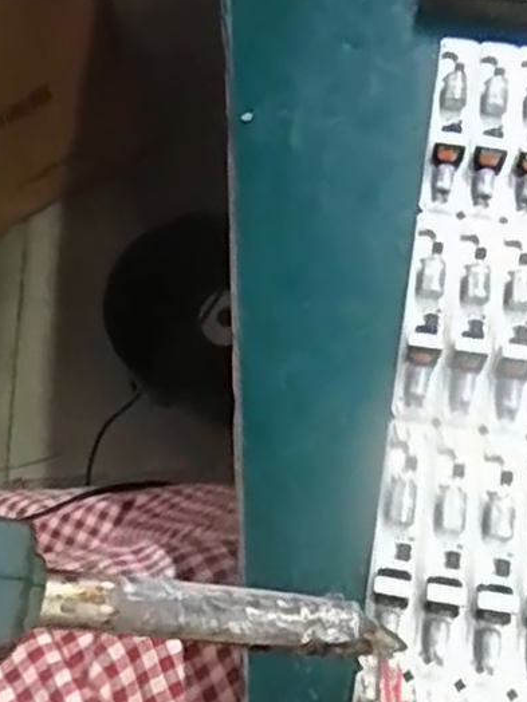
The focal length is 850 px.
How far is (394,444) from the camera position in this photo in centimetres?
27.3

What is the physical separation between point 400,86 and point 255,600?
0.637ft

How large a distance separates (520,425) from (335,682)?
0.314ft

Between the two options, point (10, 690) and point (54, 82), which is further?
point (54, 82)

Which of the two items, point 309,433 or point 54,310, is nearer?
point 309,433

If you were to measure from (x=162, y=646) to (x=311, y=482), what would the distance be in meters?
0.103

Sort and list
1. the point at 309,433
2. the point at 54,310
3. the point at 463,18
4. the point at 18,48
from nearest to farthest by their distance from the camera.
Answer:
the point at 309,433
the point at 463,18
the point at 18,48
the point at 54,310

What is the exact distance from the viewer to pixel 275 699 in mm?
256

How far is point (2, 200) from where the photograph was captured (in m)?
1.034

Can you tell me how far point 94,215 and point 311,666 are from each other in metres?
0.885

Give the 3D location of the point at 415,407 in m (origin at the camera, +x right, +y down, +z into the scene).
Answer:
(0.049, 0.018, 0.275)

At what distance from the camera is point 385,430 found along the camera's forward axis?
27.5 cm

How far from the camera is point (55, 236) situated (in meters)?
1.081

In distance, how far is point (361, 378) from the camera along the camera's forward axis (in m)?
0.283

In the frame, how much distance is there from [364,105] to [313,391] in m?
0.108

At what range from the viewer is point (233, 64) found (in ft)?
1.038

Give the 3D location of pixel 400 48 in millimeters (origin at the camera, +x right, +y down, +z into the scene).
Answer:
(52, -115, 314)

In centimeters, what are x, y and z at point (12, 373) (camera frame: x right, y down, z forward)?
(-30.1, 2.5, 105.7)

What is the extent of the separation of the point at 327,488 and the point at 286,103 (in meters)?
0.141

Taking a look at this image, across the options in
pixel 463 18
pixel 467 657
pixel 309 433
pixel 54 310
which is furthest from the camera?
pixel 54 310

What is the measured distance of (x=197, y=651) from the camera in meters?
0.331

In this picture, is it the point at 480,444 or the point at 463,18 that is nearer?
the point at 480,444

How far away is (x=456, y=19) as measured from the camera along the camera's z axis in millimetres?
313
